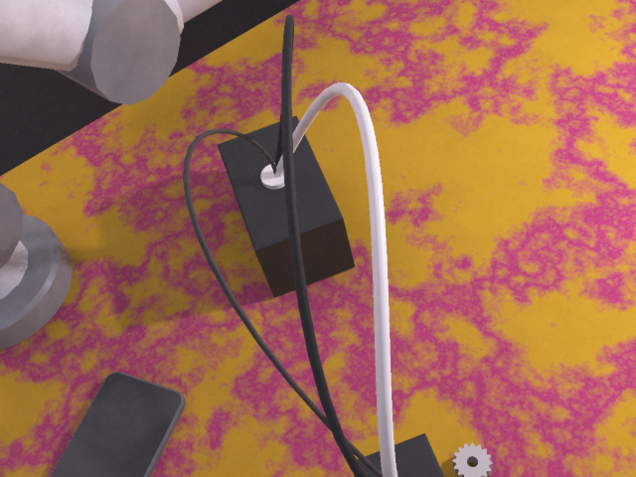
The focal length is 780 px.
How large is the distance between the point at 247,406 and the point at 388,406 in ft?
0.838

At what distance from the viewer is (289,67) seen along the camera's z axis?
15.11 inches

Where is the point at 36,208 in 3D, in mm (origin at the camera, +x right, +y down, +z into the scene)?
(-290, -31, 802)

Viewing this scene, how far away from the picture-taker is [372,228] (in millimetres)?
417

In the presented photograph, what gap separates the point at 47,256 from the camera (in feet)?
2.351

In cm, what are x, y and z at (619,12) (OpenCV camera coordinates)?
(31.7, -23.8, 82.1)

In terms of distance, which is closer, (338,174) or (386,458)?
(386,458)

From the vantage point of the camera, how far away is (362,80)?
2.715 ft

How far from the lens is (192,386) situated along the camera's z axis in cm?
65.5

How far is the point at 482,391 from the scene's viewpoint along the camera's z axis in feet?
2.000

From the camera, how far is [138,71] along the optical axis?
0.729m

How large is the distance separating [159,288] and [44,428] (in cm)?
15.5

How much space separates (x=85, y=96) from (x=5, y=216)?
1784mm

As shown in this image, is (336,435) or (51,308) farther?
(51,308)

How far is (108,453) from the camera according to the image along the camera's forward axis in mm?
624

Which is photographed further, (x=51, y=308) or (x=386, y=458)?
(x=51, y=308)

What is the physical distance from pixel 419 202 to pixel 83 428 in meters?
0.354
